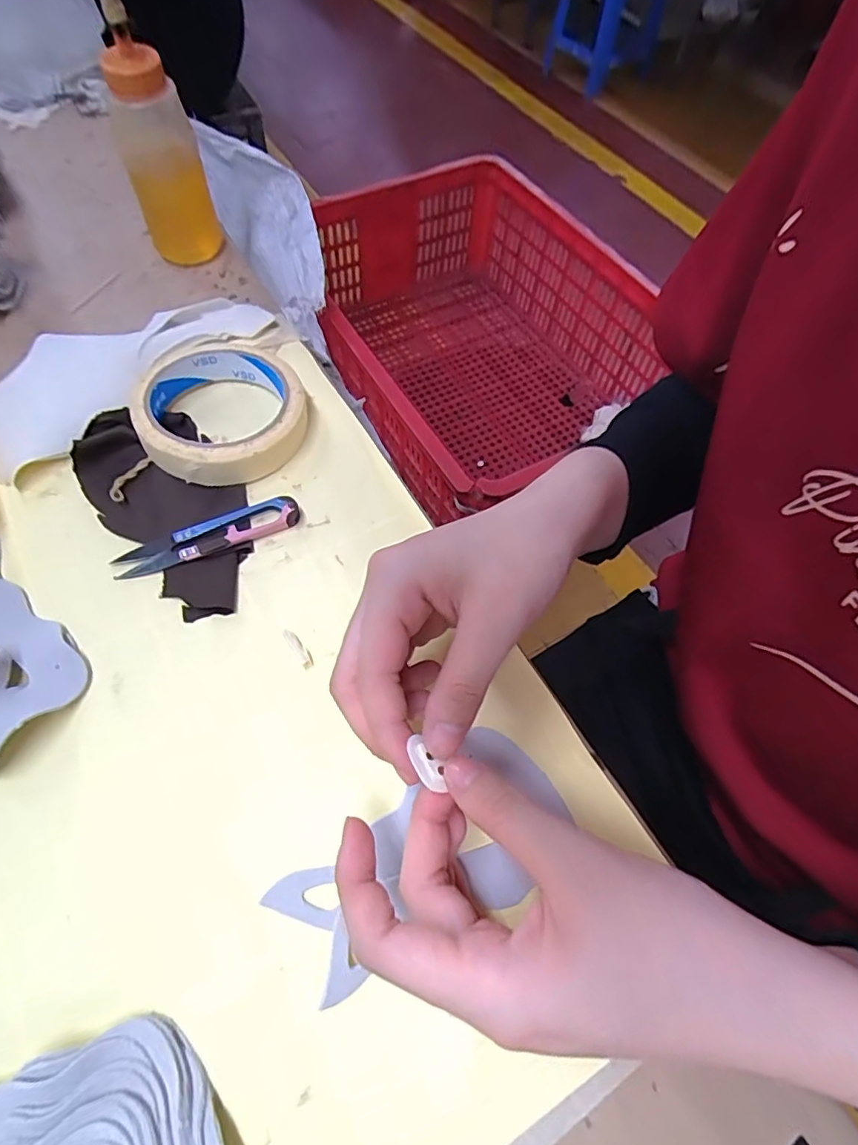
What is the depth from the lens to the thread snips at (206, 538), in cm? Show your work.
Opposite edges: (114, 573), (299, 508)
Physical span across the view ≈ 10.8 cm
Apparent span = √((299 − 114)² + (573 − 508)²) = 196 px
Focal length ≈ 560 px
Distance from the camera = focal length × physical span ÷ apparent span = 560 × 10.8 ÷ 196 = 30.9 cm
